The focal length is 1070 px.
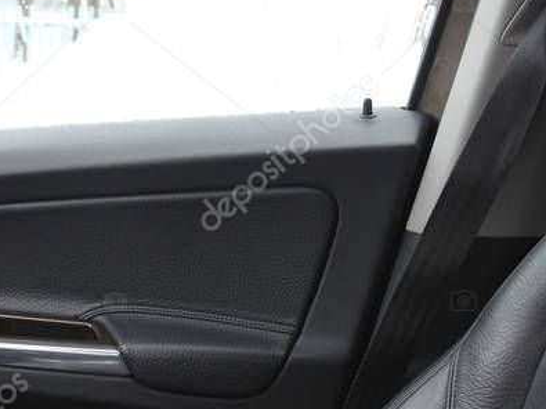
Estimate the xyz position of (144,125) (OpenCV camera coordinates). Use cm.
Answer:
(-23, -14, 190)

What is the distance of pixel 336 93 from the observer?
6.52 feet

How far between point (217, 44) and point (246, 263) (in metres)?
0.43

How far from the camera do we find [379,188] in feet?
6.08

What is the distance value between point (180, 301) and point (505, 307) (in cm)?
73

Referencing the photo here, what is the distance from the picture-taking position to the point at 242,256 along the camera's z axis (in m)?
1.84

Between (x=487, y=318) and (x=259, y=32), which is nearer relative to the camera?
(x=487, y=318)

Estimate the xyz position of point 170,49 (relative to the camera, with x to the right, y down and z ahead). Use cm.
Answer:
(-19, -29, 200)

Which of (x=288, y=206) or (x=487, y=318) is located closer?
(x=487, y=318)

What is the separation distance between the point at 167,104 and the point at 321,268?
42 cm

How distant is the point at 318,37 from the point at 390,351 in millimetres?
630

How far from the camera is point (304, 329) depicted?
72.2 inches

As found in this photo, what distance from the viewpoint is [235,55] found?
6.52 ft

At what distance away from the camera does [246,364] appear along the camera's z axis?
1.80 m

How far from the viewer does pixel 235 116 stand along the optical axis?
6.25 feet

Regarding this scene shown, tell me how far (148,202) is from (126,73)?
30 cm

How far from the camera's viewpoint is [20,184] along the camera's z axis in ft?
5.89

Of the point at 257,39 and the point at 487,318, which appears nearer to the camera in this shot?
the point at 487,318

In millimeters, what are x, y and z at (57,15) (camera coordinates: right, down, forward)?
(-400, -350, 1981)

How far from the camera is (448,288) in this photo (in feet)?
5.59

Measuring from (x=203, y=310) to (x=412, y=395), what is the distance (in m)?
0.59
